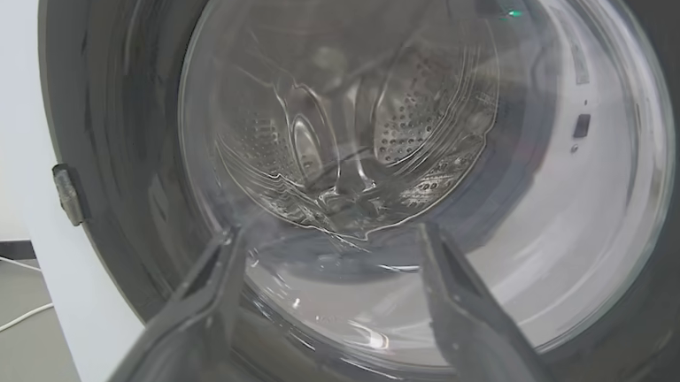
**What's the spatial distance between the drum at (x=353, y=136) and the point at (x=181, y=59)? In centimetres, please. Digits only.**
17

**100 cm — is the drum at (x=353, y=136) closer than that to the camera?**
Yep.

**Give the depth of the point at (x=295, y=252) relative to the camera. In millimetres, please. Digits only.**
443

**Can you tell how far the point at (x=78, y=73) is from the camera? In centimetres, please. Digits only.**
30

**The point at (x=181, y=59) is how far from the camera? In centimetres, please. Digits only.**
34

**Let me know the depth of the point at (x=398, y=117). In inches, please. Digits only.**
16

